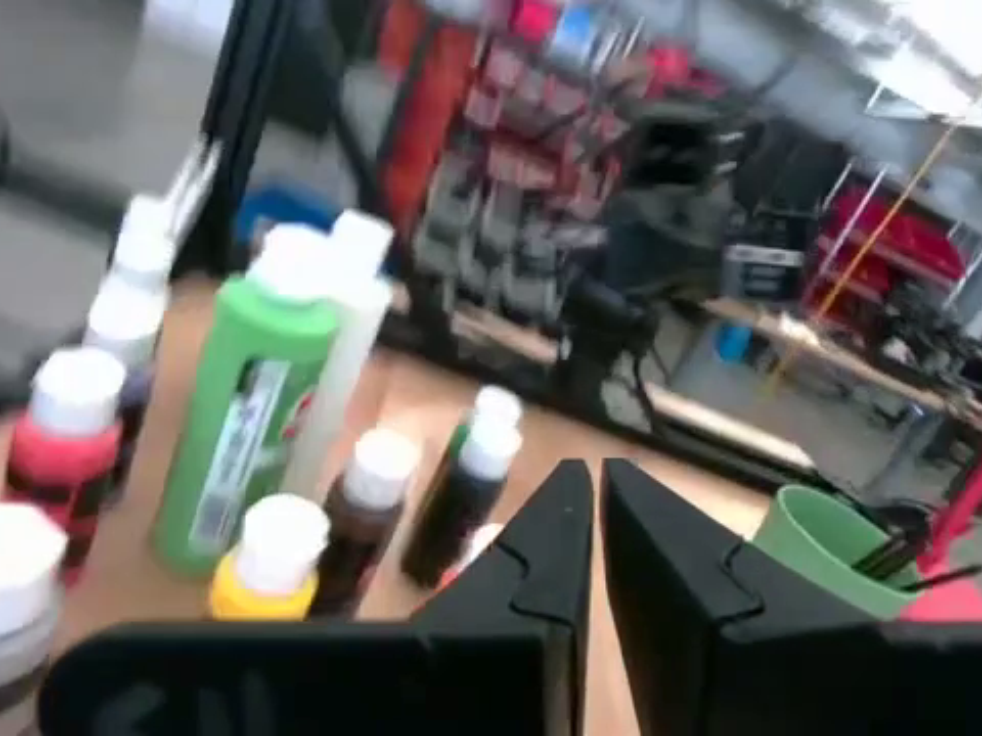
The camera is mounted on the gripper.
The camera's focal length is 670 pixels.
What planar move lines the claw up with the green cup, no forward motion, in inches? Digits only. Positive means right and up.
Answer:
[5.3, -5.8]
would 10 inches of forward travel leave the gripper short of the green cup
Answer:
No.
